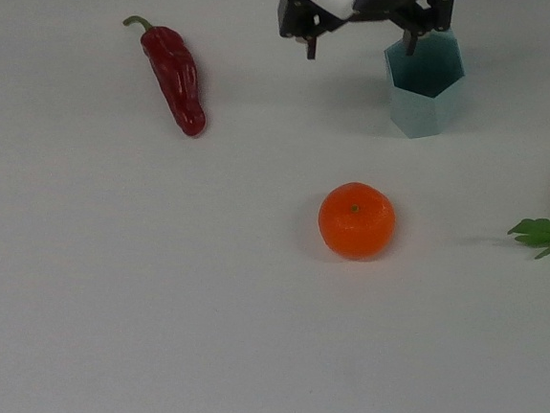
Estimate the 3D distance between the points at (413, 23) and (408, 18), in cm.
0.9
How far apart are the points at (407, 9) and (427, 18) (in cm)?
2.4
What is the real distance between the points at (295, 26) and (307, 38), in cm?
2.1
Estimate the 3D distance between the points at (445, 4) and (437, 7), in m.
0.007
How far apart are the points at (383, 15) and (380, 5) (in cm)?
4.6
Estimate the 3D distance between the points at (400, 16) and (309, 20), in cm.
8.3
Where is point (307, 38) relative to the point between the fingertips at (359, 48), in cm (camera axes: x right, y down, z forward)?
-4.4, -0.1, -5.2
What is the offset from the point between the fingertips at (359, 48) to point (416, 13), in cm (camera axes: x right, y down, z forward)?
5.3, -2.6, -3.5
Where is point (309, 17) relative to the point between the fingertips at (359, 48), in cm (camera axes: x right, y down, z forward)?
-4.2, -2.0, -5.2
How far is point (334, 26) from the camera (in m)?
0.74
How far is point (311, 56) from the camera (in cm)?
78.8
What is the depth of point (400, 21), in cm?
74.1
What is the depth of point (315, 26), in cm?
74.3
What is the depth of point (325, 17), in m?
0.74
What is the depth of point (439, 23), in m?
0.76
